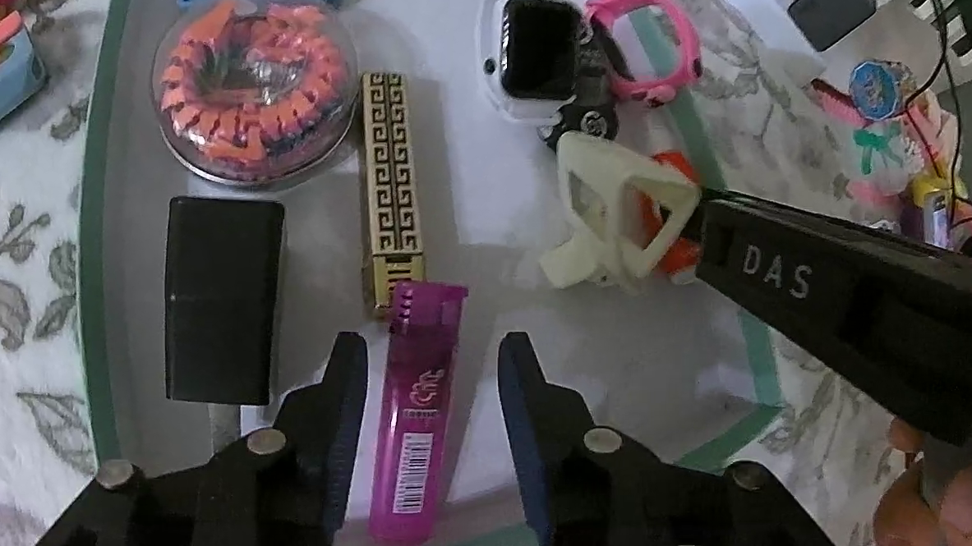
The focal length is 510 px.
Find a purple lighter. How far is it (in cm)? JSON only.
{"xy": [419, 410], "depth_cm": 13.1}
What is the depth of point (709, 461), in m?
0.146
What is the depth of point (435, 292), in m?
0.132
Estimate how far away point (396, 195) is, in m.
0.155
